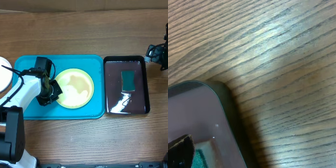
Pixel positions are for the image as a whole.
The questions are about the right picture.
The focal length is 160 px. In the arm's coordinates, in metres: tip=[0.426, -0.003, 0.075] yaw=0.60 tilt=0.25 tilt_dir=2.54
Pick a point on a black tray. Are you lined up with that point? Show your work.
Black tray: pixel (173, 115)
Spot straight below the gripper: (277, 102)
Gap right in the image ≈ -0.124 m
Gap up in the image ≈ -0.020 m
Image right, in the arm's axes = (cos(yaw), sin(yaw)) = (cos(0.60), sin(0.60)) = (0.825, 0.565)
Image up, in the arm's axes = (-sin(yaw), cos(yaw)) = (-0.565, 0.825)
Move = gap right × image right + gap up × image up = -0.124 × (0.825, 0.565) + (-0.020) × (-0.565, 0.825) = (-0.091, -0.087) m
Target = tip + move = (0.426, -0.003) + (-0.091, -0.087) = (0.335, -0.090) m
Distance to move = √((-0.091)² + (-0.087)²) = 0.126 m
Lined up (within 0.02 m)? 0.126 ≥ 0.02, so no
